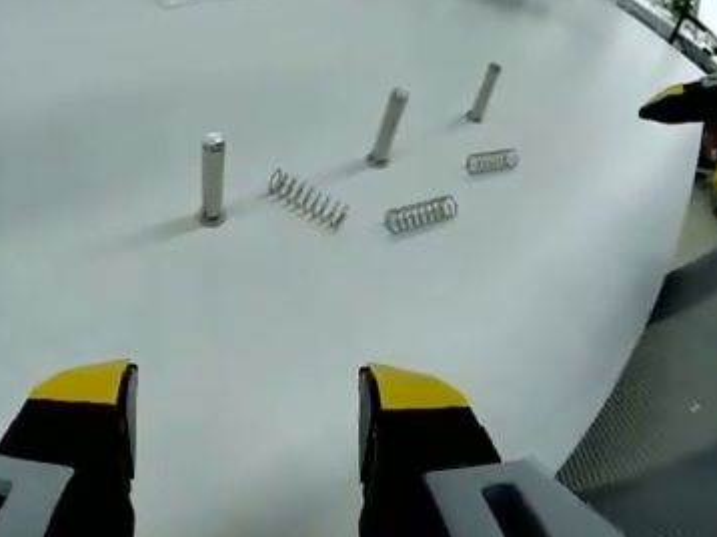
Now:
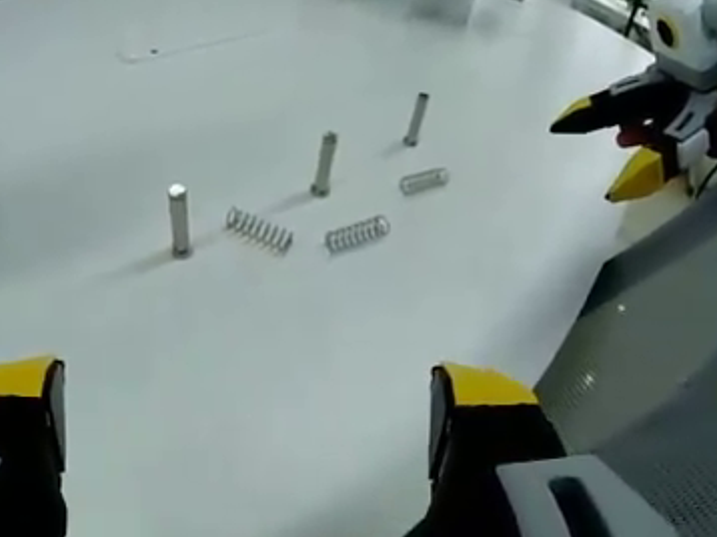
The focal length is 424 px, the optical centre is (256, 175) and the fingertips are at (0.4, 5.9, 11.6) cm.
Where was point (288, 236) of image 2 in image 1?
[341, 210]
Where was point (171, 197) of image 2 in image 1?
[206, 147]
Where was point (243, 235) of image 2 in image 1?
[288, 203]
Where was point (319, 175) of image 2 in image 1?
[379, 141]
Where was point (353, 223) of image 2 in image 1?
[417, 202]
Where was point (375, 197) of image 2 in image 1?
[438, 174]
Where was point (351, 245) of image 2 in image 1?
[414, 227]
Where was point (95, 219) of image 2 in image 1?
[114, 171]
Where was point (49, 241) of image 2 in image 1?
[59, 193]
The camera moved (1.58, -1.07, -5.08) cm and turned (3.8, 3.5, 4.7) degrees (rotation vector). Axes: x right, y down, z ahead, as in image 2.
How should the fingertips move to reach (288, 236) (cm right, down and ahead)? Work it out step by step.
Match in image 1: (341, 210)
Lens distortion: small
Corrected for the turn = (341, 210) rotated by (-3.8, -3.5, -4.7) degrees = (319, 232)
Disparity in x = 319 − 288 = 31 px
Pixels from centre = 319 − 256 = 63 px
Depth = (focal length × move right − pixels from centre × move ahead) / disparity = (424 × 1.58 − 63 × (-5.08)) / 31 = (669.92 − (-320.04)) / 31 = 989.96 / 31 = 31.9 cm
Right of the camera = (x − centre x) × depth / focal length = (288 − 256) × 31.9 / 424 = 2.4 cm
Down from the camera = (y − centre y) × depth / focal length = (236 − 175) × 31.9 / 424 = 4.6 cm
From the fingertips = (right, down, depth) − fingertips = (2.4, 4.6, 31.9) − (0.4, 5.9, 11.6) = (2.0, -1.3, 20.3) cm
If I closed now, would that point be between the fingertips? no
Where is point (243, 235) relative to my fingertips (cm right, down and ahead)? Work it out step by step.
Match in image 1: (288, 203)
Lens distortion: small
Corrected for the turn = (288, 203) rotated by (-3.8, -3.5, -4.7) degrees = (266, 230)
Disparity in x = 266 − 243 = 23 px
Pixels from centre = 266 − 256 = 10 px
Depth = (focal length × move right − pixels from centre × move ahead) / disparity = (424 × 1.58 − 10 × (-5.08)) / 23 = (669.92 − (-50.8)) / 23 = 720.72 / 23 = 31.3 cm
Right of the camera = (x − centre x) × depth / focal length = (243 − 256) × 31.3 / 424 = -1.0 cm
Down from the camera = (y − centre y) × depth / focal length = (235 − 175) × 31.3 / 424 = 4.4 cm
From the fingertips = (right, down, depth) − fingertips = (-1.0, 4.4, 31.3) − (0.4, 5.9, 11.6) = (-1.4, -1.5, 19.7) cm
If I closed now, would that point be between the fingertips? no
